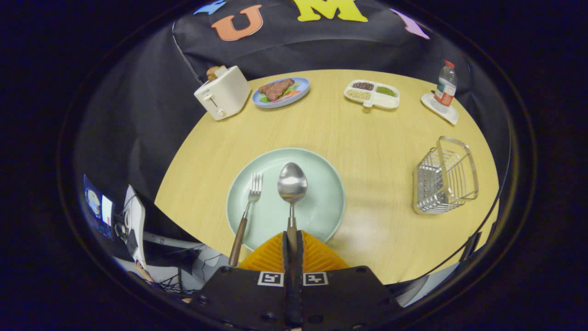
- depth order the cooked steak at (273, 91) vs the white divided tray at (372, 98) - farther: cooked steak
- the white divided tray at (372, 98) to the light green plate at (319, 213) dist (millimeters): 370
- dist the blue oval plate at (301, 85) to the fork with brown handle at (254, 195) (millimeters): 442
